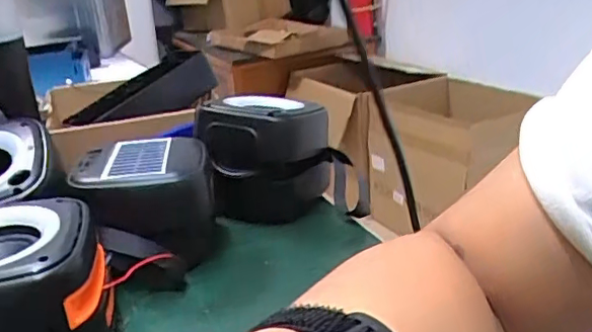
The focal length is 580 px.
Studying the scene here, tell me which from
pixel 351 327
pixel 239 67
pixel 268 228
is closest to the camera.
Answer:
pixel 351 327

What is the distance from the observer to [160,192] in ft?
1.378

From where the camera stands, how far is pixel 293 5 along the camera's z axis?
7.854 ft

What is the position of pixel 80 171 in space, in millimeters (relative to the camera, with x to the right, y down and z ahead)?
(-162, 4, 437)

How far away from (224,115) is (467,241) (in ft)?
0.920

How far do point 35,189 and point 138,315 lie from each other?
11.1 cm

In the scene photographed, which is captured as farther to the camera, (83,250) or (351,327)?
(83,250)

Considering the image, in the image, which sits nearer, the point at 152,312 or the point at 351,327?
the point at 351,327

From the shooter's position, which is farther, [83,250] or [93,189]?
[93,189]

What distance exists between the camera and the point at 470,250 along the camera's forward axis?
271 mm

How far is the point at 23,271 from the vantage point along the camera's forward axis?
0.303 m

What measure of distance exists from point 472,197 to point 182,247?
238 millimetres

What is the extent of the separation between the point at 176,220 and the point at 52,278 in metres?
0.130

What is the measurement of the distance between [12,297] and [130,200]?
12.6 centimetres

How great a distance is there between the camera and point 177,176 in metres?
0.421

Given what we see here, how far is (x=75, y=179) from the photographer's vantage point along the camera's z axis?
42.5cm

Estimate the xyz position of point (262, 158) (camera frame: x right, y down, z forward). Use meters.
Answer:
(-0.030, -0.007, 0.515)

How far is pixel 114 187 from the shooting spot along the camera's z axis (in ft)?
1.343

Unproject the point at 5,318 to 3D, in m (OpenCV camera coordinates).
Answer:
(-0.151, 0.079, 0.302)

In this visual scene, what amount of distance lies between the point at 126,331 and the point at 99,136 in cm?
27.6

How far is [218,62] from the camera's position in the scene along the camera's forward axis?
8.889ft

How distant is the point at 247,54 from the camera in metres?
2.833

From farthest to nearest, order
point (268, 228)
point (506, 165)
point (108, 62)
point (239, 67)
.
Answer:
point (239, 67)
point (108, 62)
point (268, 228)
point (506, 165)
